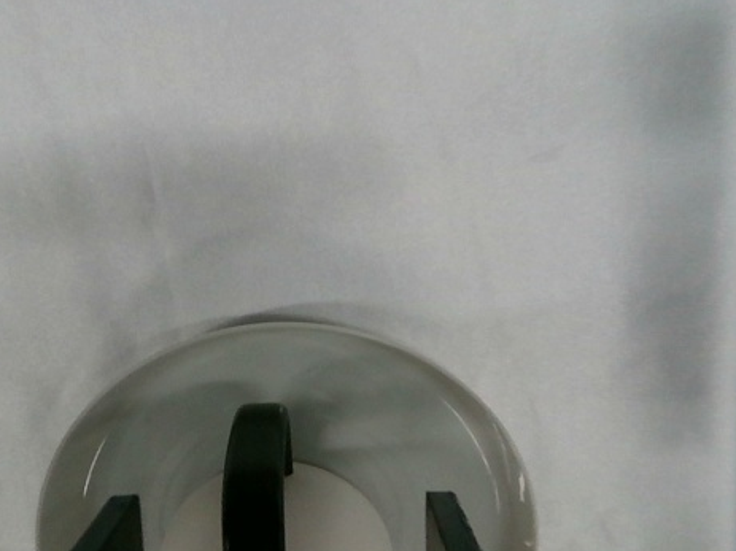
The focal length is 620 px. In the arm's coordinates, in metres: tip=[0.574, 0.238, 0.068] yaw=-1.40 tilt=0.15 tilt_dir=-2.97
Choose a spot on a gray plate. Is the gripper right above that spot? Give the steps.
Gray plate: at (336, 386)
Where the gripper would land: (283, 515)
Error right in the picture ≈ 0.017 m
Error up in the picture ≈ 0.010 m
Picture right, in the arm's axes = (cos(yaw), sin(yaw)) = (cos(-1.40), sin(-1.40)) = (0.170, -0.985)
Picture up, in the arm's axes = (-sin(yaw), cos(yaw)) = (0.985, 0.170)
Move = error right · picture right + error up · picture up = 0.017 · (0.170, -0.985) + 0.010 · (0.985, 0.170) = (0.013, -0.015) m
New position = tip + move = (0.574, 0.238) + (0.013, -0.015) = (0.587, 0.223) m
Distance to move = √(0.013² + (-0.015)²) = 0.01985 m
Lined up (within 0.02 m)? 0.01985 < 0.02, so yes
